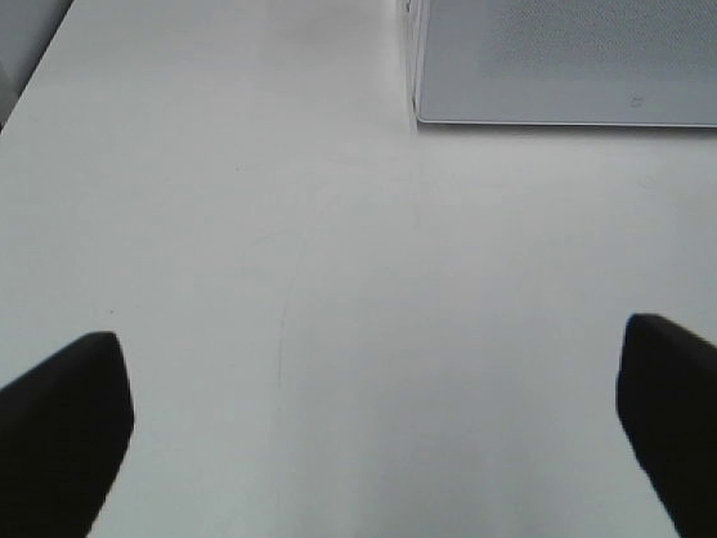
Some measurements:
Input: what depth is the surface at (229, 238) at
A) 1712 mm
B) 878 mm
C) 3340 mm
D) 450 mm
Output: D
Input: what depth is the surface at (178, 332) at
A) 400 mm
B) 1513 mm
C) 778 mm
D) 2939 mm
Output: A
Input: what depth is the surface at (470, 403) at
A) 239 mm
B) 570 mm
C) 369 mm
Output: C
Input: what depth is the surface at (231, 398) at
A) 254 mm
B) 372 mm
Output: B
